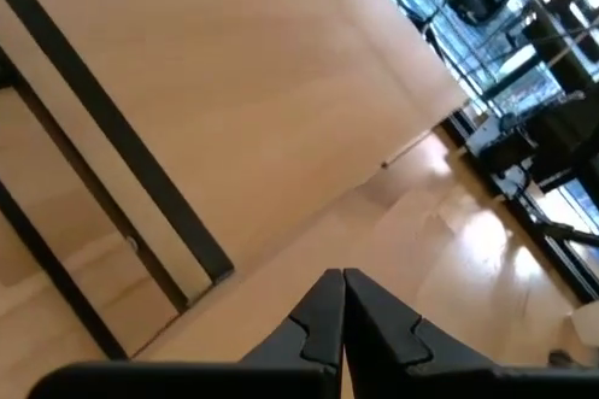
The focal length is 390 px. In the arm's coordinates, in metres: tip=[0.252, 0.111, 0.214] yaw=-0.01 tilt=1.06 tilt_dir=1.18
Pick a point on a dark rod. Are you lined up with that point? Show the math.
Dark rod: pixel (65, 289)
Spot straight below the gripper: (138, 398)
Gap right in the picture ≈ -0.065 m
Gap up in the picture ≈ 0.064 m
Picture right, in the arm's axes = (cos(yaw), sin(yaw)) = (cos(-0.01), sin(-0.01)) = (1.000, -0.010)
Picture up, in the arm's axes = (-sin(yaw), cos(yaw)) = (0.010, 1.000)
Move = gap right × picture right + gap up × picture up = -0.065 × (1.000, -0.010) + 0.064 × (0.010, 1.000) = (-0.064, 0.065) m
Target = tip + move = (0.252, 0.111) + (-0.064, 0.065) = (0.188, 0.176) m
Distance to move = √((-0.064)² + 0.065²) = 0.091 m
Lined up (within 0.02 m)? 0.091 ≥ 0.02, so no
